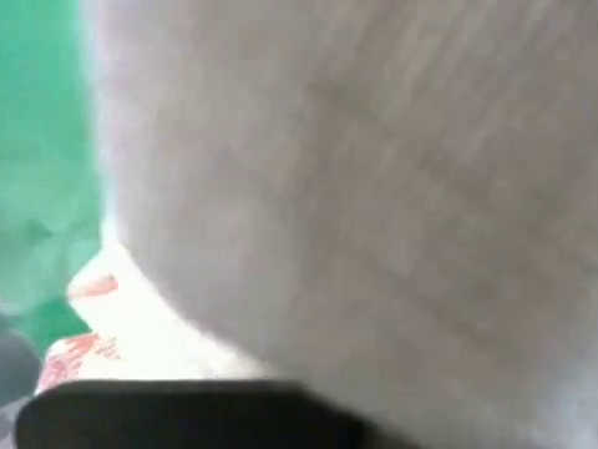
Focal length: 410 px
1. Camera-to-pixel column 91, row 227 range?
Roughly 199 millimetres.
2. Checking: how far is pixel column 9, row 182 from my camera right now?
I'd say 207 millimetres.
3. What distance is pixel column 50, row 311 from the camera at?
216 millimetres.
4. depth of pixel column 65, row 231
Looks like 204 millimetres.
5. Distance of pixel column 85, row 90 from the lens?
186 millimetres from the camera.
